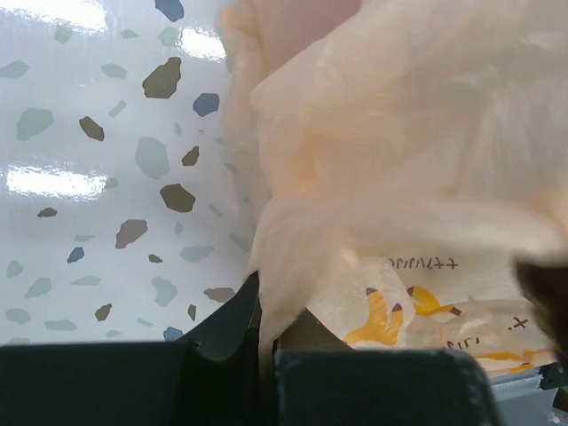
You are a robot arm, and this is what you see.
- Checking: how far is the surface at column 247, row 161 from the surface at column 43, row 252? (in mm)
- It's about 124 mm.
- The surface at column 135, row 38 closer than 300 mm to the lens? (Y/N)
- Y
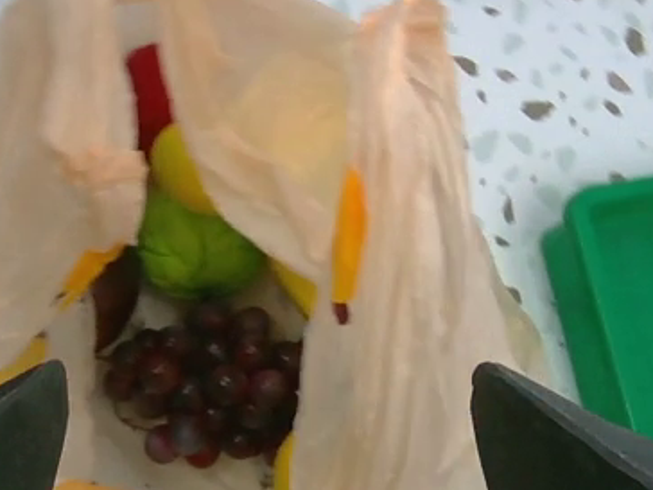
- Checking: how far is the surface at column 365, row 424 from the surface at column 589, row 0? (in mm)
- It's about 443 mm.
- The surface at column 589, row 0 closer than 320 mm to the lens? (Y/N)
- N
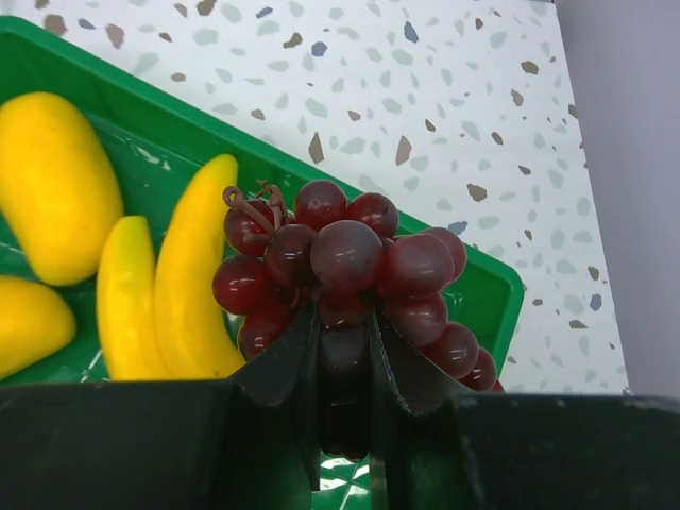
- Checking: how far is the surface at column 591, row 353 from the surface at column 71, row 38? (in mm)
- It's about 486 mm.
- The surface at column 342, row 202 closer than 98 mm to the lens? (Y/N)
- N
